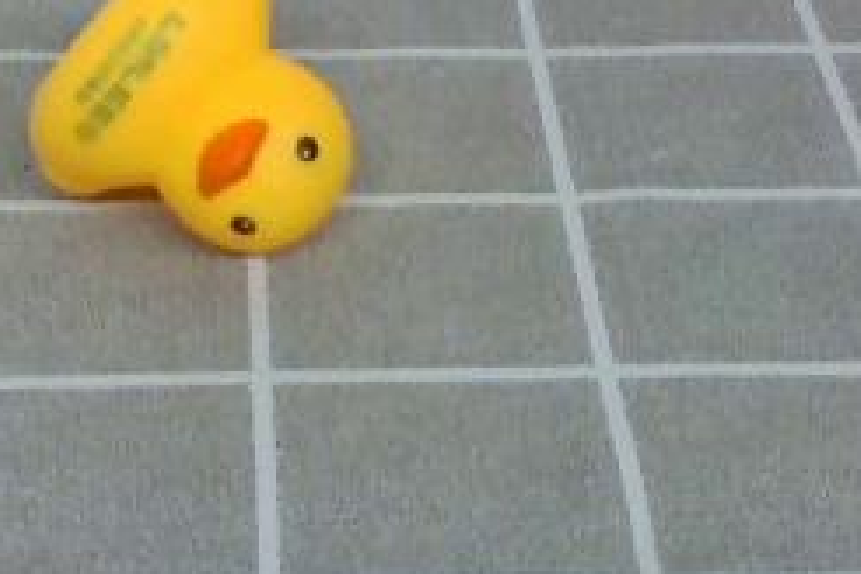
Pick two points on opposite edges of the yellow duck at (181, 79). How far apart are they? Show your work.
Actual span: about 4.5 cm
Endpoints: (100, 11), (333, 206)
Span in the image = sqrt((333 - 100)^2 + (206 - 11)^2) = 304 px
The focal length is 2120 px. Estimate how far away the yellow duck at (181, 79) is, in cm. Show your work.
Depth = focal length * actual span / span in the image = 2120 * 4.5 / 304 = 31.4 cm
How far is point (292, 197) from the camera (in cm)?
31.2
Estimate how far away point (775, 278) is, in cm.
31.8
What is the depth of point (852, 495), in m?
0.285
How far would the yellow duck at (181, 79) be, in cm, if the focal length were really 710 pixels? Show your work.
Depth = focal length * actual span / span in the image = 710 * 4.5 / 304 = 10.5 cm
